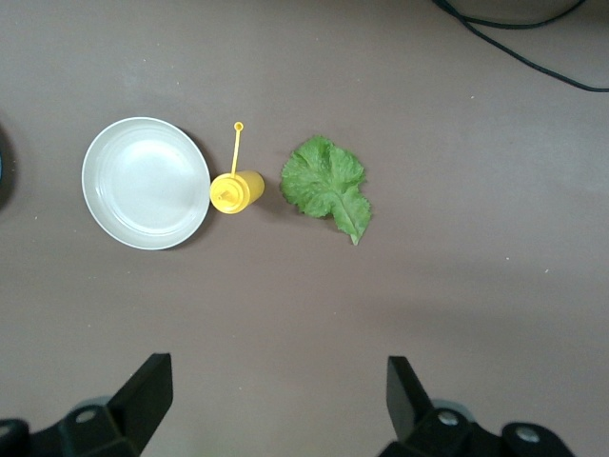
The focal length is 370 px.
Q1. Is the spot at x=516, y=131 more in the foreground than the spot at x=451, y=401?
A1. Yes

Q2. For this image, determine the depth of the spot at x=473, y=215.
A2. The camera is 559 millimeters from the spot at x=473, y=215.

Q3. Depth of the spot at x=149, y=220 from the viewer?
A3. About 576 millimeters from the camera.

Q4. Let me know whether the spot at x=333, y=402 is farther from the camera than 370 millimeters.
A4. Yes

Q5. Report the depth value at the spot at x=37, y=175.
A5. Its depth is about 581 millimeters.

